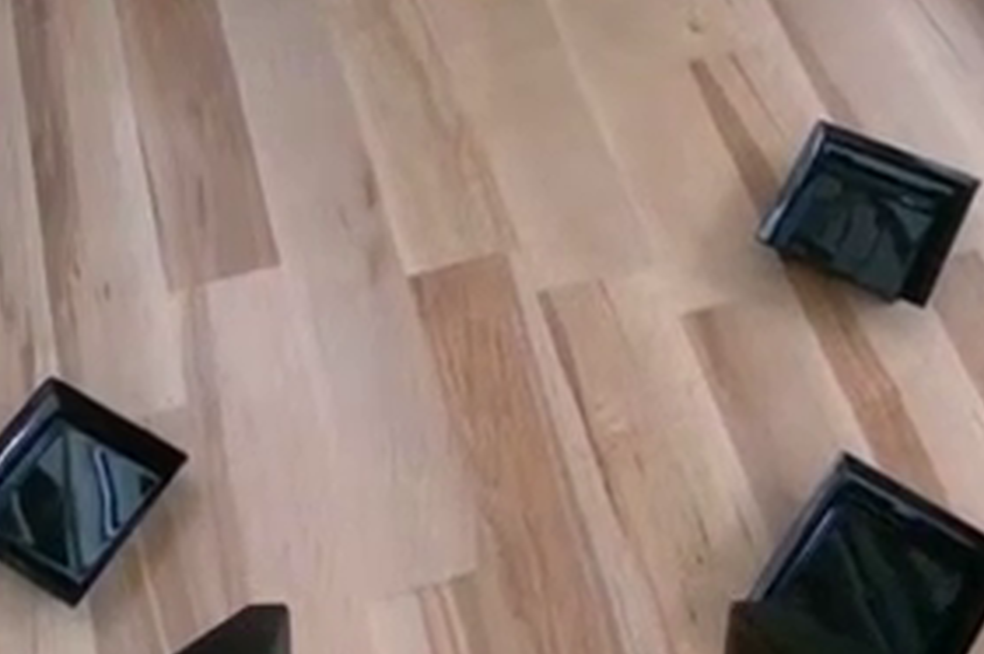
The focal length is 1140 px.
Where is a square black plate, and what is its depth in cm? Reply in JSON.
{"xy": [64, 484], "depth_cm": 38.2}
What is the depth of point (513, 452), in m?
0.391
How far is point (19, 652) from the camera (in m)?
0.370
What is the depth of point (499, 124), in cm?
45.4
